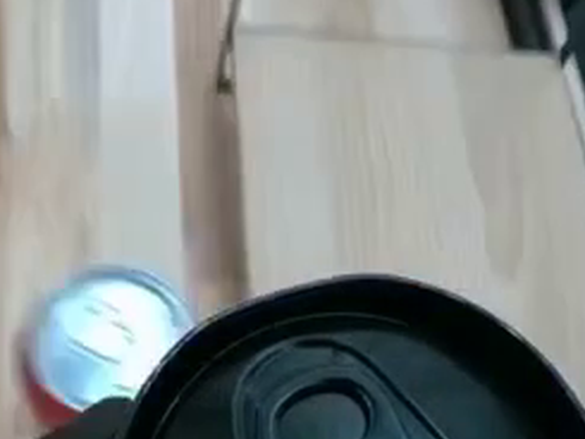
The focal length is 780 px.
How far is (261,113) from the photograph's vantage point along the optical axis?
406 millimetres

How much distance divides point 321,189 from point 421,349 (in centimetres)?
30.2

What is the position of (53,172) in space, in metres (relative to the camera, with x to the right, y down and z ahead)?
(-0.128, -0.024, 0.414)

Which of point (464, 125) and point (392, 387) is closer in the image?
point (392, 387)

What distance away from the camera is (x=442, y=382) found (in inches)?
3.50

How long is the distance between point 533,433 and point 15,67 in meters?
0.413

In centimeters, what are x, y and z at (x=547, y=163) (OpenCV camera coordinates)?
(14.0, -3.0, 43.5)

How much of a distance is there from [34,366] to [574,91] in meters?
0.354

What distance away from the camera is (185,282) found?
40.1 cm

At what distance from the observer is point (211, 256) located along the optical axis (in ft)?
1.352

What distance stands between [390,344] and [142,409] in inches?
1.18

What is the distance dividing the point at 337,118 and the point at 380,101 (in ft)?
0.095

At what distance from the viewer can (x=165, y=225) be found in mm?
415

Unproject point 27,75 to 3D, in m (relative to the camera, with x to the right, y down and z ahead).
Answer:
(-0.149, -0.080, 0.440)

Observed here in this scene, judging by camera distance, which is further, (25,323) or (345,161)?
(345,161)

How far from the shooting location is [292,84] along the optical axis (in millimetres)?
420

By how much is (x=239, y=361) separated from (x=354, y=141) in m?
0.327

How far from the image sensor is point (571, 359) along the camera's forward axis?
37.6 centimetres

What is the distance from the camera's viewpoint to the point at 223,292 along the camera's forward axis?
403 millimetres

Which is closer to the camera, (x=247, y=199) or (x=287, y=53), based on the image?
(x=247, y=199)

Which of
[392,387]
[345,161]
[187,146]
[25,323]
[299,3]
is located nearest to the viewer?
[392,387]

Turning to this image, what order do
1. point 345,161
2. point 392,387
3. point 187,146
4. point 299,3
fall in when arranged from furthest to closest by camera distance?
point 299,3
point 187,146
point 345,161
point 392,387

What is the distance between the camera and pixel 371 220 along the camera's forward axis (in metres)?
0.389
